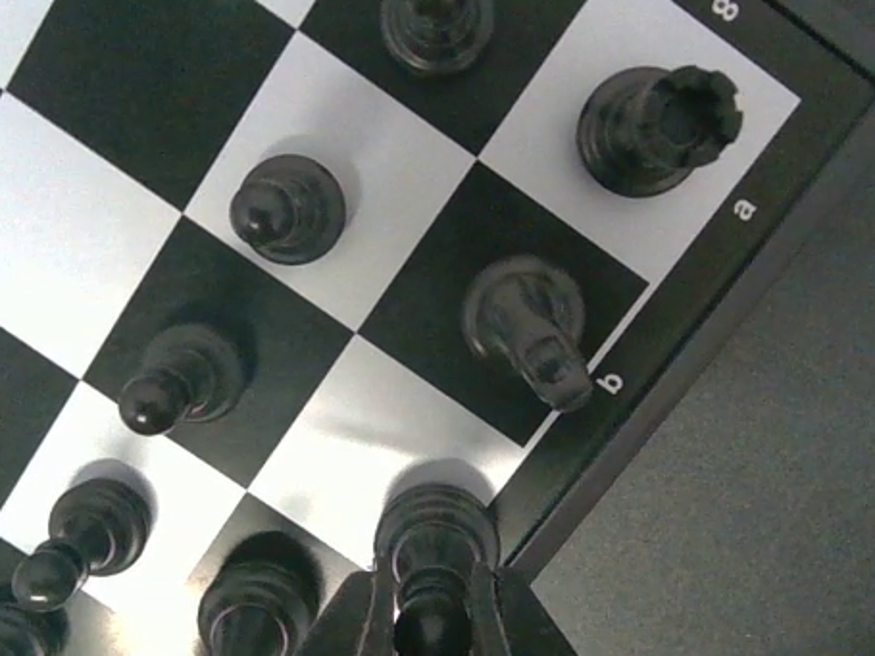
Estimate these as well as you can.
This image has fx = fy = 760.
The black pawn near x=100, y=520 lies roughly 5.4 cm from the fingertips.
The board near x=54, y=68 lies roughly 9.3 cm from the fingertips.
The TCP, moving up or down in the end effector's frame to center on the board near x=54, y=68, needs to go 6.0 cm up.
